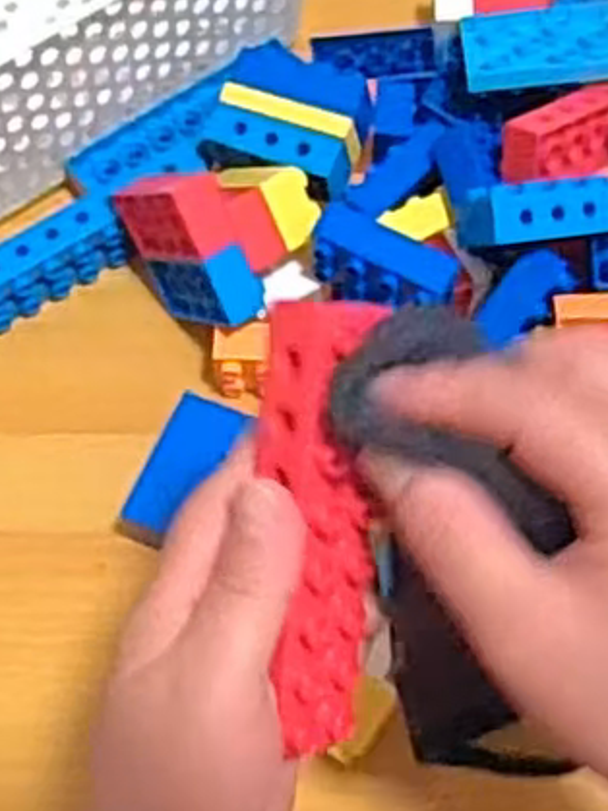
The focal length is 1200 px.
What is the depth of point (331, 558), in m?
0.32
